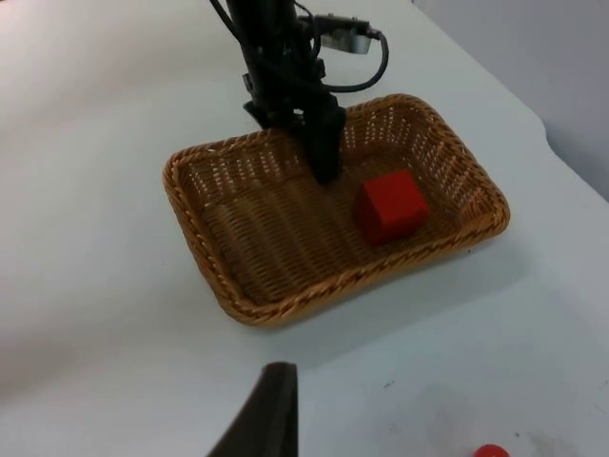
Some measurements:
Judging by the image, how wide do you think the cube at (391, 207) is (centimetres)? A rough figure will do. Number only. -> 7
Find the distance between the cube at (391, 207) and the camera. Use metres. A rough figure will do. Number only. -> 0.54
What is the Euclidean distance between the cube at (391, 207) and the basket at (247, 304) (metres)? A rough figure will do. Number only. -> 0.17
